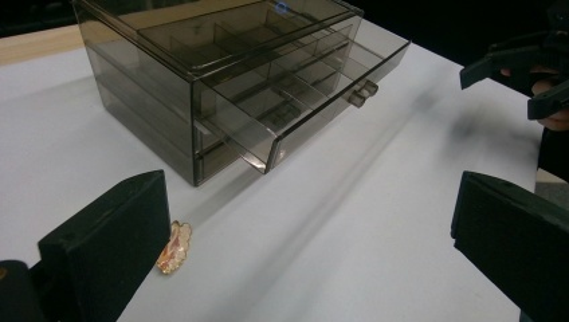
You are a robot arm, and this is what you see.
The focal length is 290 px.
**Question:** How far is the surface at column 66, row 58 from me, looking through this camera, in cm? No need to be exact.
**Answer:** About 32 cm.

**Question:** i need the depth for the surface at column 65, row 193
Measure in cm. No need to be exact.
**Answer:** Around 22 cm.

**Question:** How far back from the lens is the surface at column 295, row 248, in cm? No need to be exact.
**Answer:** Close to 23 cm.

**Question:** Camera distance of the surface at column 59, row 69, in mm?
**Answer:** The surface at column 59, row 69 sits about 307 mm away.

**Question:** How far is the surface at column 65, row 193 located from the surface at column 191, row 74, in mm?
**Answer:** roughly 142 mm

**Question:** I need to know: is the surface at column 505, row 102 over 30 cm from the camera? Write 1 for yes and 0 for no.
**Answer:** 1

